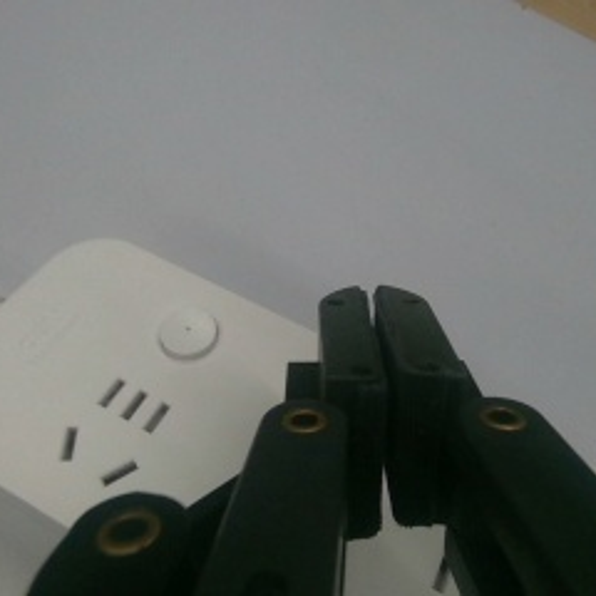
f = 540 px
**Question:** Let's figure out how wide the round button is. [cm]
**Answer:** 1.4 centimetres.

**Question:** What's the length of the vector from the round button at pixel column 187, row 336 to the power strip at pixel column 100, row 401 (cm)?
**Answer:** 2.5 centimetres.

**Question:** How far is the round button from me, looking through this camera (cm)?
**Answer:** 13.4 centimetres.

